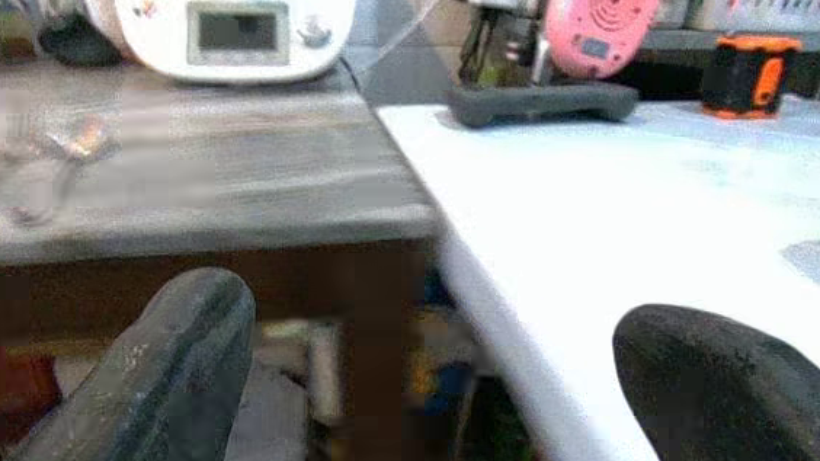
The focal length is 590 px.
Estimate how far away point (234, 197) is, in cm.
42.1
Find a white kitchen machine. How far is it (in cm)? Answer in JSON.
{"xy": [218, 3], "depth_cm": 73.5}
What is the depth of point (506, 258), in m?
0.351
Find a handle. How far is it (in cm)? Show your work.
Location: (477, 108)
Edges: (450, 107), (637, 101)
Span in pixels = √((637 - 450)² + (107 - 101)²) = 187 px
Physical span ≈ 21.4 cm
Distance = focal length · physical span / span in pixels = 590 · 21.4 / 187 = 67.5 cm
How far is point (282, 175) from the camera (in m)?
0.464
